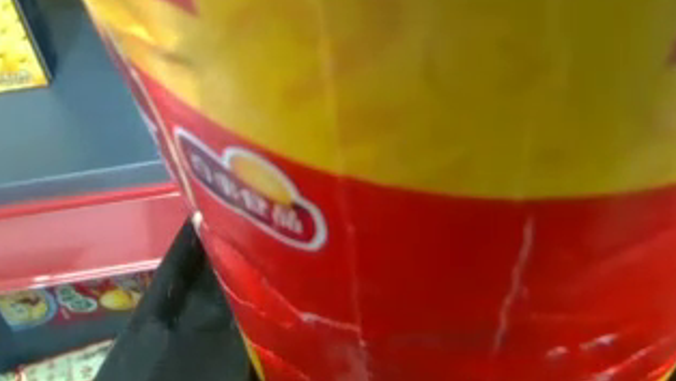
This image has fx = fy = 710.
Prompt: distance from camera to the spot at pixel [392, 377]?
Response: about 6.7 centimetres

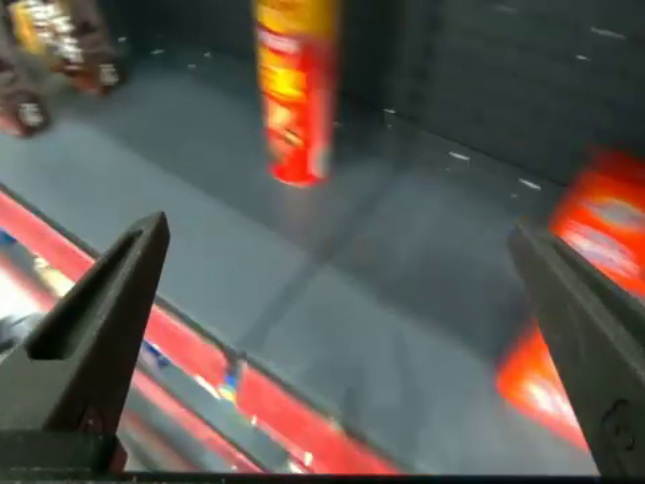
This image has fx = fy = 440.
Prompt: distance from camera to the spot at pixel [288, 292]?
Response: about 37.6 centimetres

